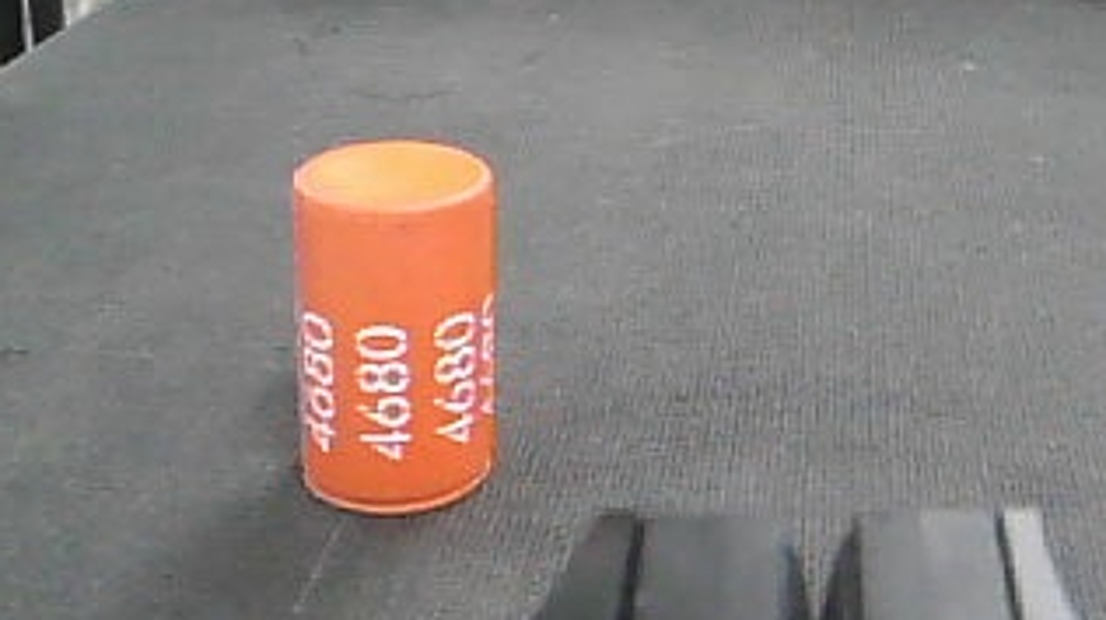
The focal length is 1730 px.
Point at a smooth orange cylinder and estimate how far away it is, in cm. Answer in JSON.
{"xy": [393, 211], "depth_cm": 38.9}
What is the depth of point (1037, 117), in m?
0.731
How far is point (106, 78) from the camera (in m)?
0.699
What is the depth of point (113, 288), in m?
0.520
